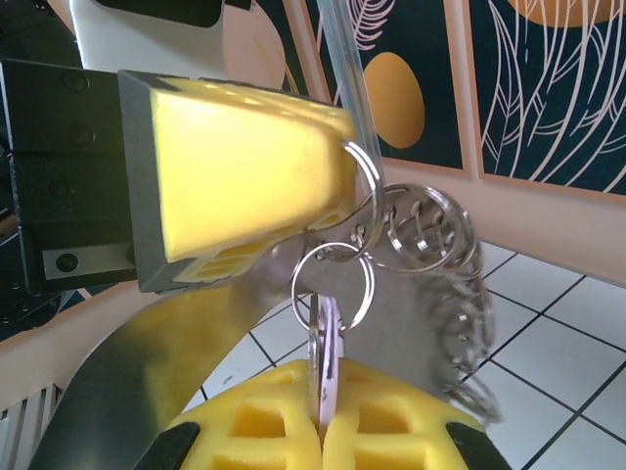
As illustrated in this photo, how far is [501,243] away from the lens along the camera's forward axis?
63.8cm

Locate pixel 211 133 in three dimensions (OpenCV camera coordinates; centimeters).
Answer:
(-1.9, -2.0, 7.2)

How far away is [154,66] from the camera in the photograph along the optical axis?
130mm

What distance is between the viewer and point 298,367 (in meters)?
0.09

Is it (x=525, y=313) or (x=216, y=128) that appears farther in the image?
(x=525, y=313)

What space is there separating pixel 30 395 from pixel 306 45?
2.558 feet

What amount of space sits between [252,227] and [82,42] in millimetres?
99

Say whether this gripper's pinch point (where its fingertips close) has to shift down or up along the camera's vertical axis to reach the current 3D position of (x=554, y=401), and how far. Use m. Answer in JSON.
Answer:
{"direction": "down", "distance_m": 0.130}

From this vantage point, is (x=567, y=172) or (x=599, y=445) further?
(x=567, y=172)

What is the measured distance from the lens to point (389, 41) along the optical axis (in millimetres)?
659

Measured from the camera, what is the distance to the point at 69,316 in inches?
25.18

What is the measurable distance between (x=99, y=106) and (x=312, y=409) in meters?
0.10

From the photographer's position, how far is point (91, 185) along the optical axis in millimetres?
116

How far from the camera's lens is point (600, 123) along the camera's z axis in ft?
1.46

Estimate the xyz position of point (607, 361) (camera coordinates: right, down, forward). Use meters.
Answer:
(0.313, 0.130, 0.405)

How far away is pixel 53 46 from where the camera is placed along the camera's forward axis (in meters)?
0.17

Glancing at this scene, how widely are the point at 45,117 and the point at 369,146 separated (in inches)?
29.85

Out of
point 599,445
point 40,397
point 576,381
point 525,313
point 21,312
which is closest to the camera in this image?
point 21,312

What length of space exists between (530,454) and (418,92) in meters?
0.55

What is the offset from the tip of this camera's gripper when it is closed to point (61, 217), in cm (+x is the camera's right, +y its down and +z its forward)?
(-7.6, -4.1, 2.0)

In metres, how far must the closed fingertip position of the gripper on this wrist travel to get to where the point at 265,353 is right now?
0.50

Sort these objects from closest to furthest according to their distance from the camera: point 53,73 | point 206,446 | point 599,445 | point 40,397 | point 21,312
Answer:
point 206,446, point 53,73, point 21,312, point 599,445, point 40,397

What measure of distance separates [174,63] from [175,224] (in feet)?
0.27

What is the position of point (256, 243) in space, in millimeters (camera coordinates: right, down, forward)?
(-12, 1, 80)

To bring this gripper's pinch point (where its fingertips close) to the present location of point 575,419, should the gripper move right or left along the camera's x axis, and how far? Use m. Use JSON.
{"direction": "right", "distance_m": 0.249}

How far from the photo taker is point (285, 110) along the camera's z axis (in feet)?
0.25

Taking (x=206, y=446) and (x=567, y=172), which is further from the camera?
(x=567, y=172)
